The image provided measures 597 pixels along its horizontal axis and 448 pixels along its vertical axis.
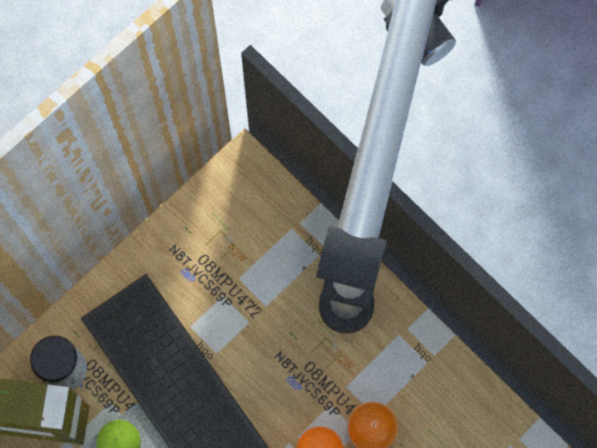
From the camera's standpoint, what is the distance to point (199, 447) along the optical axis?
7.329ft

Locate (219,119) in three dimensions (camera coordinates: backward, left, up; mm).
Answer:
(-2449, 138, 183)

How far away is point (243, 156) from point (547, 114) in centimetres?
107.9

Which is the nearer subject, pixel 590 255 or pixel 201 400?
pixel 201 400

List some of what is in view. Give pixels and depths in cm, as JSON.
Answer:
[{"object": "can", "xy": [58, 362], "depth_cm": 217.6}]

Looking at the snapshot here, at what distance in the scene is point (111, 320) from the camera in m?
2.286

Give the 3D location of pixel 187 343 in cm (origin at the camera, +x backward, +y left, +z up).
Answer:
(-227.7, 18.1, -19.3)

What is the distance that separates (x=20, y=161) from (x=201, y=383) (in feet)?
1.774

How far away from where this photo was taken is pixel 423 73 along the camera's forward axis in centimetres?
324.3

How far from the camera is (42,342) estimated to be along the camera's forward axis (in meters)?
2.184

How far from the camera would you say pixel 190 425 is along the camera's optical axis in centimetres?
224.3

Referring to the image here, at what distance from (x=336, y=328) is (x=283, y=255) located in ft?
0.519

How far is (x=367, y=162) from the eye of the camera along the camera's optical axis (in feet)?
5.903

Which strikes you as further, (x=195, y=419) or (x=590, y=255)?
(x=590, y=255)

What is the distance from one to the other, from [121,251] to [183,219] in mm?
115

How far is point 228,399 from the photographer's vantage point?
225.7 cm

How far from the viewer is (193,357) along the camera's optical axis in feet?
7.449
